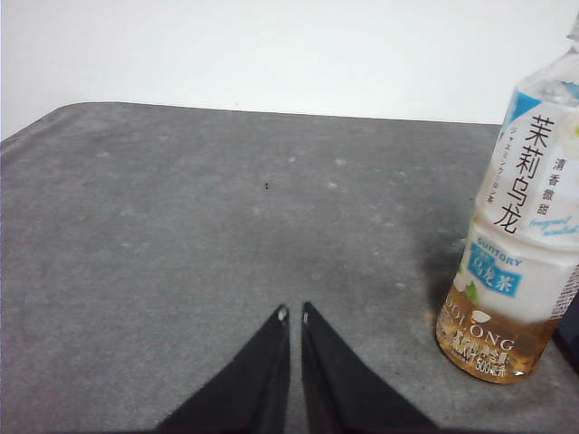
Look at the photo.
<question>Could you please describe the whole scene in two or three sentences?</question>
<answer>A Suntory jasmine oolong tea bottle with a white and blue label stands at the right side of a mostly empty dark grey surface. A dark, blurry shape, which looks like part of the gripper, rises from the bottom edge. The background beyond the surface is plain and pale.</answer>
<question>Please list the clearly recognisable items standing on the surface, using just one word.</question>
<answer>Bottle</answer>
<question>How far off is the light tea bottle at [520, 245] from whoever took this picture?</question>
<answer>roughly 0.213 m</answer>
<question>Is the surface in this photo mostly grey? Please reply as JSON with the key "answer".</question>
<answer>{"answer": "yes"}</answer>
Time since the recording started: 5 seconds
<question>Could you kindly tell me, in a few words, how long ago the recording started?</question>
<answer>5 seconds ago</answer>
